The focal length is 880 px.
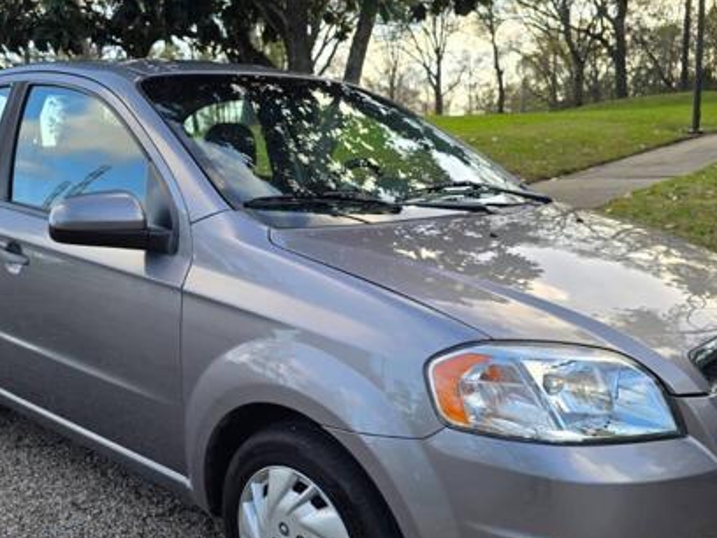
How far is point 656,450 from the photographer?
196 cm

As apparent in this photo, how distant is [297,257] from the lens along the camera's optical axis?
2398 millimetres

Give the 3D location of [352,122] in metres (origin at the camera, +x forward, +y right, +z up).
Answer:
(3.48, -0.03, 0.57)

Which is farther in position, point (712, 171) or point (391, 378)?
point (712, 171)

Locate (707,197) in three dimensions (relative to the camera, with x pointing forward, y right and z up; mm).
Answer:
(9232, 3554, 718)

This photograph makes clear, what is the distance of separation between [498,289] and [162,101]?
4.63 feet

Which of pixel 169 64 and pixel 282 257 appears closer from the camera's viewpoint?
pixel 282 257

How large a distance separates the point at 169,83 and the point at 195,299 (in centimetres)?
99

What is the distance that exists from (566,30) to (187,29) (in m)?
47.3

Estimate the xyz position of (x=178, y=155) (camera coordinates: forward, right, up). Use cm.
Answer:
(278, -57, 35)

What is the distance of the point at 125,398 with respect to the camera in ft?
9.27

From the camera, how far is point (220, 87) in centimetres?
327

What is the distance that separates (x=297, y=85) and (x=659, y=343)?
77.0 inches

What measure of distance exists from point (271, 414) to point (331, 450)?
0.88ft

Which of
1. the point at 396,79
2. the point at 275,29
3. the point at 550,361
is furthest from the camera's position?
the point at 396,79

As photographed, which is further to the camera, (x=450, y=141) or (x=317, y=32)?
(x=317, y=32)

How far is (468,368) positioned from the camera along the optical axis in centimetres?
201

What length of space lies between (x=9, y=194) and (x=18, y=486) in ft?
3.78

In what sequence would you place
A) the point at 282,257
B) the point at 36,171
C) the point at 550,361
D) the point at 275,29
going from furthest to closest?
1. the point at 275,29
2. the point at 36,171
3. the point at 282,257
4. the point at 550,361

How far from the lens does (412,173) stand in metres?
3.31

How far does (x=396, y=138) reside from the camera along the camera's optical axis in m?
3.55

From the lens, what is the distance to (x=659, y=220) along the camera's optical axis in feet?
26.6

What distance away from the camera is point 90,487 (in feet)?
11.2
